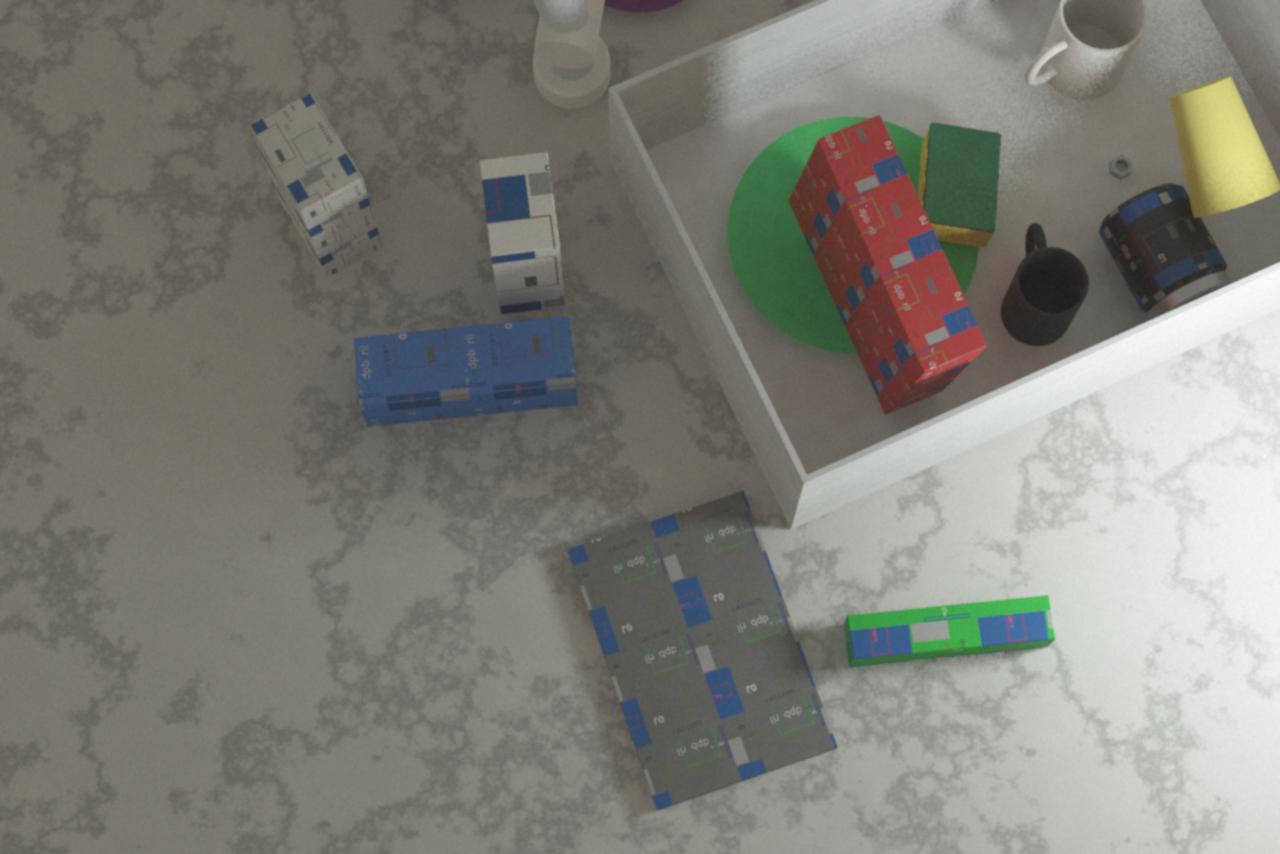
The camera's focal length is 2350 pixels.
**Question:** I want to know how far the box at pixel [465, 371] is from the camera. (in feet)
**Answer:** 7.0 feet.

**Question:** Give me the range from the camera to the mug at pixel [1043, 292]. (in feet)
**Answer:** 7.3 feet.

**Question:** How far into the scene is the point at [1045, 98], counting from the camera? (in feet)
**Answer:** 7.5 feet.

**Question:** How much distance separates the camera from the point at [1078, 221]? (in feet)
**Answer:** 7.3 feet.

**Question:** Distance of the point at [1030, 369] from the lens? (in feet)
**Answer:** 7.2 feet.

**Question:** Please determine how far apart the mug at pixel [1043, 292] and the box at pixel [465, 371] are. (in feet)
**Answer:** 1.8 feet.

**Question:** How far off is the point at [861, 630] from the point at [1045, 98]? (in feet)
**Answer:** 1.9 feet.

